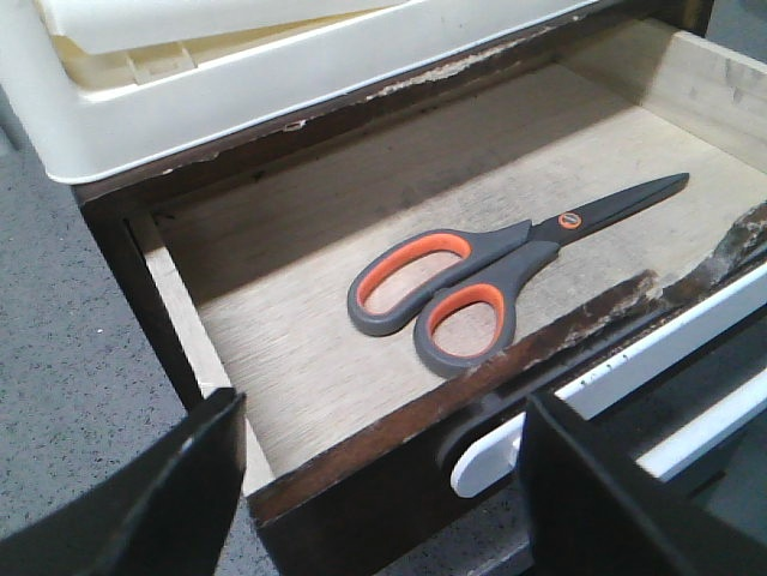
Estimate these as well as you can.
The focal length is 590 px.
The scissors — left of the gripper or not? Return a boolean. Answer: False
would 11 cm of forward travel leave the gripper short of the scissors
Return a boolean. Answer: True
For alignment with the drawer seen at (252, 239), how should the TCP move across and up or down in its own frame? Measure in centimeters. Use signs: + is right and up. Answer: [-6.9, -2.9]
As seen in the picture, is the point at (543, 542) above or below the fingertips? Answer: Below
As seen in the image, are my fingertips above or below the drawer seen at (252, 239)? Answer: Below
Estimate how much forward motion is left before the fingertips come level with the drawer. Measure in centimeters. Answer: 21.3
